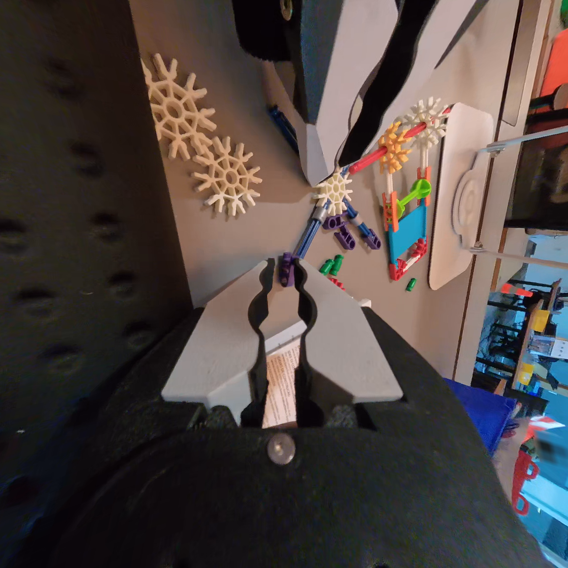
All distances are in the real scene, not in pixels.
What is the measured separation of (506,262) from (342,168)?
5.976 ft

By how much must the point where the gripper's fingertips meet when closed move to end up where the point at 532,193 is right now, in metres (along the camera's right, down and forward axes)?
(1.076, -0.378, 0.879)

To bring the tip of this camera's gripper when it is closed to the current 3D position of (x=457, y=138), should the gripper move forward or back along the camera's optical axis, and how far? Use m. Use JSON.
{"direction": "forward", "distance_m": 0.134}

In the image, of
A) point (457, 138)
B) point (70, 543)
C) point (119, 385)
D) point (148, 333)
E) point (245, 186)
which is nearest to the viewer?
point (70, 543)

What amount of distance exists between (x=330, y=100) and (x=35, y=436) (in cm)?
16.6

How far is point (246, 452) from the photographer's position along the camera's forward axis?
0.159 ft

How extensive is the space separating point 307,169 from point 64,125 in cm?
10.6

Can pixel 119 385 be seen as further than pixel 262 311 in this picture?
No

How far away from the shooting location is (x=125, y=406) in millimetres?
60

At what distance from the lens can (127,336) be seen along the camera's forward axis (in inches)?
3.82

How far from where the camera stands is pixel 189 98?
106mm

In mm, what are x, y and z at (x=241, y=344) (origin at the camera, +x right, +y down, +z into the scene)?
(-14, 20, 78)

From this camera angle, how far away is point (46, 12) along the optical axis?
0.222 feet

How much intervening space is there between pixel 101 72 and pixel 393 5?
9.5 cm

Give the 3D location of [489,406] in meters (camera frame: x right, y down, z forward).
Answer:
(0.331, 0.198, 0.385)

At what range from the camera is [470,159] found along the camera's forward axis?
32.2 centimetres

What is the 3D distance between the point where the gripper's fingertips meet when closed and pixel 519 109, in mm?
577

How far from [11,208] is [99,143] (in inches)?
1.29

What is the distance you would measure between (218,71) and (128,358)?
0.140m

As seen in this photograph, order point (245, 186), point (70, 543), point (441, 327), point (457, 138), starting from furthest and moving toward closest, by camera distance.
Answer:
point (441, 327)
point (457, 138)
point (245, 186)
point (70, 543)

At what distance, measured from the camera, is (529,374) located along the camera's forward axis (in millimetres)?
3523

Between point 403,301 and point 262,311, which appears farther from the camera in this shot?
point 403,301

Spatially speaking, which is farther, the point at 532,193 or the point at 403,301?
the point at 532,193

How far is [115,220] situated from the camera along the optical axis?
8.7 cm

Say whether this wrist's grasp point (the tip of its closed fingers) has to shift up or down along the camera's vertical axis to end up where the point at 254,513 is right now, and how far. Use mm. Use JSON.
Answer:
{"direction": "down", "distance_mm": 54}

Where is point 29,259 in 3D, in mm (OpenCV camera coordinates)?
(-81, -8, 75)

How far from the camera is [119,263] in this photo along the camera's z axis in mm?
91
